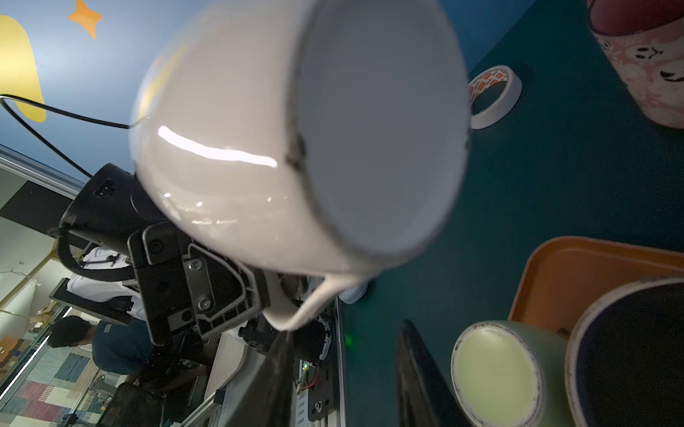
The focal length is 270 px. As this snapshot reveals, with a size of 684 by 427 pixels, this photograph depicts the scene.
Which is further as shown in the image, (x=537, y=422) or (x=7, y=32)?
(x=7, y=32)

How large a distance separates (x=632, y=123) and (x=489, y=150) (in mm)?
143

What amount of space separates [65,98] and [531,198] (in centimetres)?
84.4

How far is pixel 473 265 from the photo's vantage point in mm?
345

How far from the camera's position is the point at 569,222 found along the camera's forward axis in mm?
280

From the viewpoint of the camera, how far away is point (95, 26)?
453 millimetres

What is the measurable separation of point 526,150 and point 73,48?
78.4cm

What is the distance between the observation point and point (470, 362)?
19.8cm

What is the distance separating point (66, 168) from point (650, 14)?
0.991 metres

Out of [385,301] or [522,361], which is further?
[385,301]

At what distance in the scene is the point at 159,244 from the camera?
0.578 ft

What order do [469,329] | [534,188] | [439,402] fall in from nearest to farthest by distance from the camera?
1. [439,402]
2. [469,329]
3. [534,188]

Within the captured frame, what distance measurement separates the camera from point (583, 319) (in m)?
0.152

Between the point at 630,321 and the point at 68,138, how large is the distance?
89.4 centimetres

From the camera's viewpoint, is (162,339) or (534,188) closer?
(162,339)

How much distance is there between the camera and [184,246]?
17.6 centimetres

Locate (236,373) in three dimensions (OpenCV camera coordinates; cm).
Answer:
(-28.5, 39.8, 76.8)

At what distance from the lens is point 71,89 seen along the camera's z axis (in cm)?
51.6

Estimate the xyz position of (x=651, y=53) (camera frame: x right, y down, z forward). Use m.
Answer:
(0.216, -0.105, 0.189)

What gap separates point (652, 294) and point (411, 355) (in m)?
0.133

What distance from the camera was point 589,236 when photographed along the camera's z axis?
0.263 m

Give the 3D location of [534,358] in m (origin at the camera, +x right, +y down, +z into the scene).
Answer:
(0.110, 0.077, 0.171)

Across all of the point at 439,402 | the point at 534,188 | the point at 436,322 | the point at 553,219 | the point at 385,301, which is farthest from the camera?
the point at 385,301
